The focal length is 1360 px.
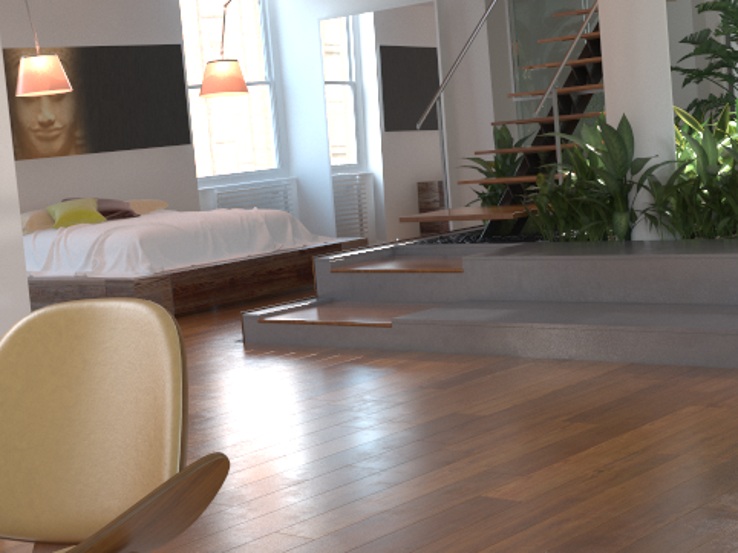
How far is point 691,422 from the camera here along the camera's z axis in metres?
4.55

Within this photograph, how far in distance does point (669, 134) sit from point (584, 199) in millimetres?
546

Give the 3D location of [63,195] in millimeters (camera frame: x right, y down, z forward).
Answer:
(-2397, -638, 10492)

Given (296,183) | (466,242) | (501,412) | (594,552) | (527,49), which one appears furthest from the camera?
(296,183)

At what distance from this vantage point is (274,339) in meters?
6.95

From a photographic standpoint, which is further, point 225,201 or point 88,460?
point 225,201

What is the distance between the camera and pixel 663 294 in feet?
20.3

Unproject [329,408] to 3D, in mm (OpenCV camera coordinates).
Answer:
(-152, 504, 5220)

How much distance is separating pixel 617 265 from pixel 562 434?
6.44 ft

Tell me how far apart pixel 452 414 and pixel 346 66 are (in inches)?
295

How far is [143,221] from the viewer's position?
9.15m

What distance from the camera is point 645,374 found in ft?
17.7

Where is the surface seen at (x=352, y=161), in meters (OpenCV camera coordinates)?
(-0.15, -1.02, 12.11)

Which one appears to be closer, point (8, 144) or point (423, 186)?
point (8, 144)

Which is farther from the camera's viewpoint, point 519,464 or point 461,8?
point 461,8

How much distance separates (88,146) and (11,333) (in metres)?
8.03

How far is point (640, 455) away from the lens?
4.16 metres

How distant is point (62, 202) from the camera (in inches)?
375

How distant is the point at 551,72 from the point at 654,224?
2.83 m

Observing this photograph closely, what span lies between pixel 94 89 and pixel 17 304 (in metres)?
5.12

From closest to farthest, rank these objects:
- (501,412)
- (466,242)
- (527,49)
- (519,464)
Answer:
(519,464)
(501,412)
(466,242)
(527,49)

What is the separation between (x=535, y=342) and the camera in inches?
234

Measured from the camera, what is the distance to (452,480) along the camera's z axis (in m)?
4.04
